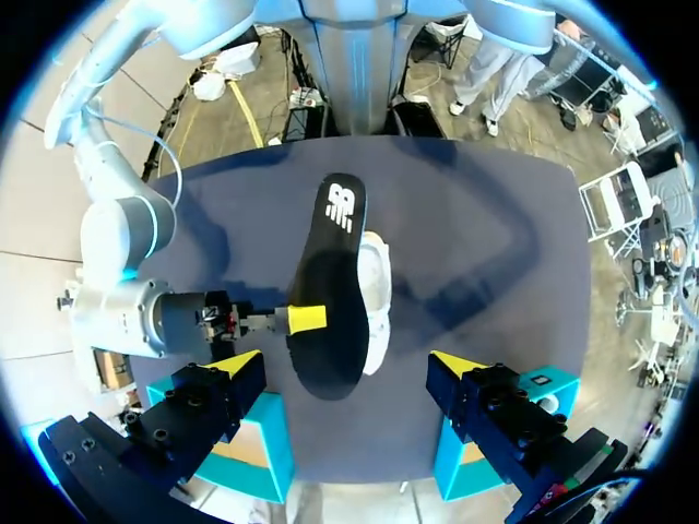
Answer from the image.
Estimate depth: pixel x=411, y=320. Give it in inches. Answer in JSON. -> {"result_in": 19.2}
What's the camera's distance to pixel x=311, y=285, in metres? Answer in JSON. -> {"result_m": 0.232}
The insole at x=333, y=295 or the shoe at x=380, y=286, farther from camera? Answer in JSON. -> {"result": "shoe"}
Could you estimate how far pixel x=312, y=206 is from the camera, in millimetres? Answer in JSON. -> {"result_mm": 520}
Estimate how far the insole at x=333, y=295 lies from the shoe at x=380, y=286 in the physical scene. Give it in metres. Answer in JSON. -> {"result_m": 0.195}
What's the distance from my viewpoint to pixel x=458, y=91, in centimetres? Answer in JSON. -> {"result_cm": 113.0}
